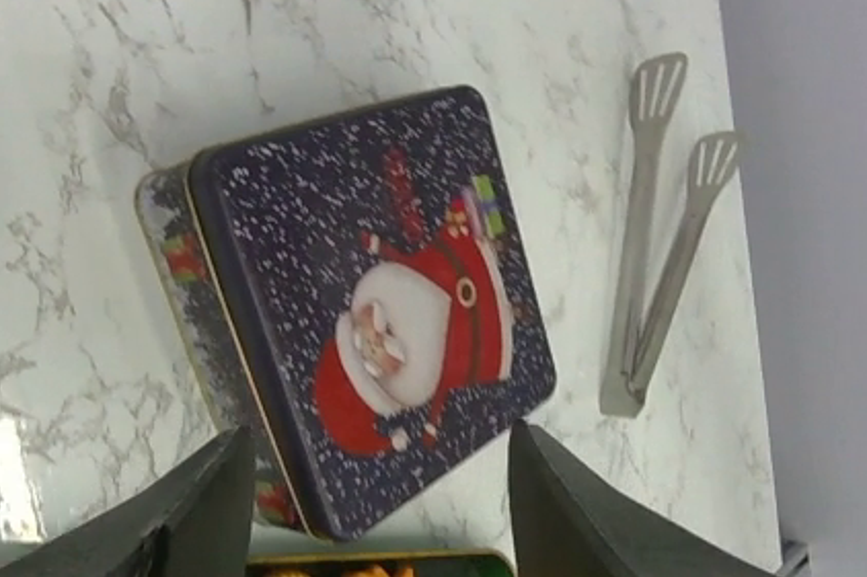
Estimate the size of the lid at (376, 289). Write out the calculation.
True span ~ 16.4 cm
Opposite edges: (329, 117), (430, 481)
Apparent span = sqrt((430 - 329)**2 + (481 - 117)**2) = 378 px
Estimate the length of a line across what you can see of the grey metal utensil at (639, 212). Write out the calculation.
True span ~ 26.8 cm
Opposite edges: (611, 414), (662, 56)
Apparent span = sqrt((662 - 611)**2 + (414 - 56)**2) = 362 px
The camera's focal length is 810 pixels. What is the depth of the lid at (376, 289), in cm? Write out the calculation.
Distance from the camera = focal length * true span / apparent span = 810 * 16.4 / 378 = 35.1 cm
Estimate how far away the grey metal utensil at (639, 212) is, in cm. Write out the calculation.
Distance from the camera = focal length * true span / apparent span = 810 * 26.8 / 362 = 60.0 cm
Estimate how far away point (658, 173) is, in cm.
62.8
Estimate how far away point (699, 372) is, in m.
0.67
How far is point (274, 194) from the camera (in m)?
0.31
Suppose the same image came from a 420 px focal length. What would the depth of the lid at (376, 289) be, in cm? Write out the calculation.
Distance from the camera = focal length * true span / apparent span = 420 * 16.4 / 378 = 18.2 cm
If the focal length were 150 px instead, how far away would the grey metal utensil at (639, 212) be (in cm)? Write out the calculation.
Distance from the camera = focal length * true span / apparent span = 150 * 26.8 / 362 = 11.1 cm
